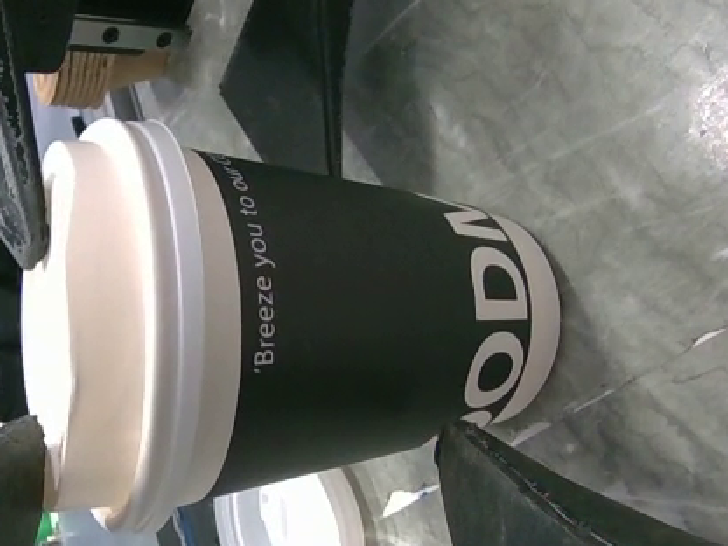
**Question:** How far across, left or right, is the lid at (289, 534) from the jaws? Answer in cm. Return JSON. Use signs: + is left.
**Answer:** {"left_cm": -1.3}

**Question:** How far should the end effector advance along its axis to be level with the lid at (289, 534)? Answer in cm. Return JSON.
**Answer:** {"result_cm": 4.9}

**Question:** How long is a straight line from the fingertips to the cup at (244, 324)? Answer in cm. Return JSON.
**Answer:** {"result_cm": 3.5}

